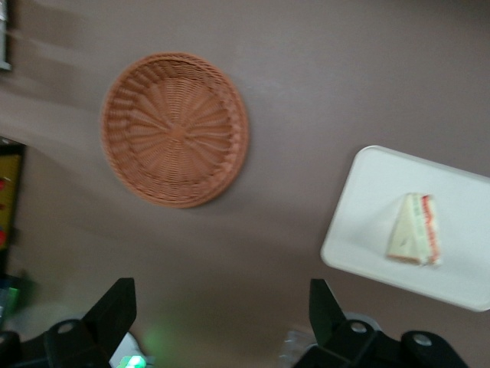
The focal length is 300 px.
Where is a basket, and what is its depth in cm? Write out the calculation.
Location: (176, 124)
Endpoints: (175, 53), (175, 207)
Size in pixels = 207 - 53 = 154 px
Actual size ≈ 29.0 cm
Distance = focal length × actual size / size in pixels = 300 × 29.0 / 154 = 56.5 cm
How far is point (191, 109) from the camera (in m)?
0.59
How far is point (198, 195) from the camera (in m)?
0.59
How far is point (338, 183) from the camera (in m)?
0.61
